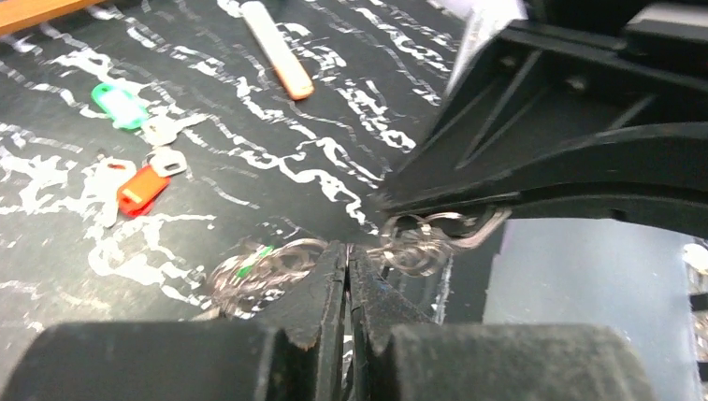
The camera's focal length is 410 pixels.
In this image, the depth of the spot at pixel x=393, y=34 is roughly 53.5 centimeters.
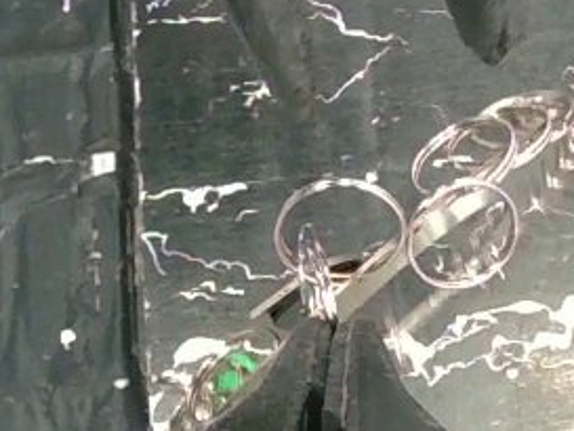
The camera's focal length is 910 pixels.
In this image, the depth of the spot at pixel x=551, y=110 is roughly 37.5 centimeters.
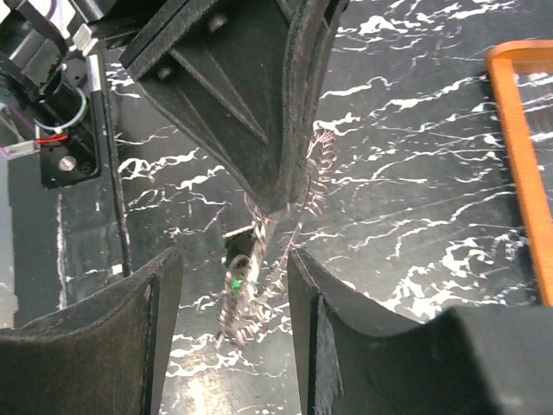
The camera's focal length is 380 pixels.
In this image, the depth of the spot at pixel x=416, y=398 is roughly 4.4 centimeters.
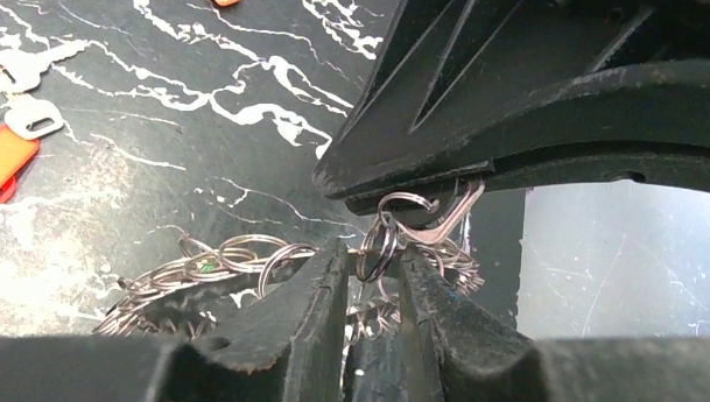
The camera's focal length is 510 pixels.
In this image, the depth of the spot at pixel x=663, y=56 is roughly 8.8 centimeters.
